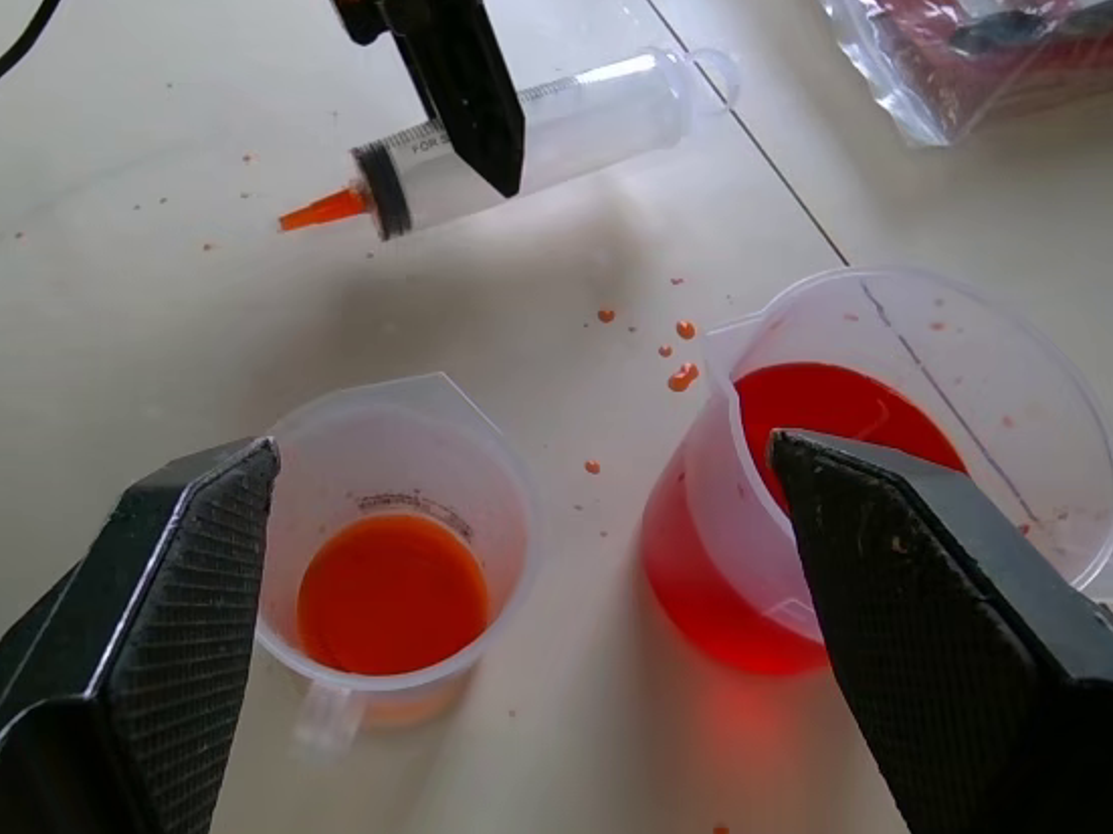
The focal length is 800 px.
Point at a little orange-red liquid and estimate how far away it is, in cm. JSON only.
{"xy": [390, 592], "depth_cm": 25.3}
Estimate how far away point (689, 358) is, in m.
0.315
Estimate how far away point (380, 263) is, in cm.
32.7
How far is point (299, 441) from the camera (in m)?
0.205
